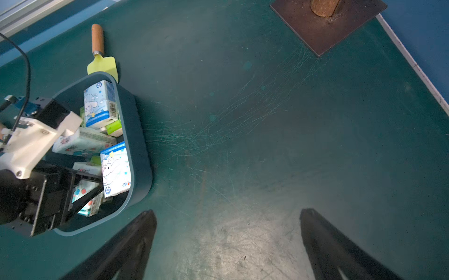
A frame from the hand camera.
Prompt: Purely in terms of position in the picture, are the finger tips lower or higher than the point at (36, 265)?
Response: higher

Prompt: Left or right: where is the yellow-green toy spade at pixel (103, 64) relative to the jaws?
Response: left

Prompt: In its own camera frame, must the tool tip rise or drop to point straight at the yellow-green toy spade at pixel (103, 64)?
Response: up

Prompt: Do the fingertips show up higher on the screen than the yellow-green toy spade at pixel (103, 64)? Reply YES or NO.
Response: NO

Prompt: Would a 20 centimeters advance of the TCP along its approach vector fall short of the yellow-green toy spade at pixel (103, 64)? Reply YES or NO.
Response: YES

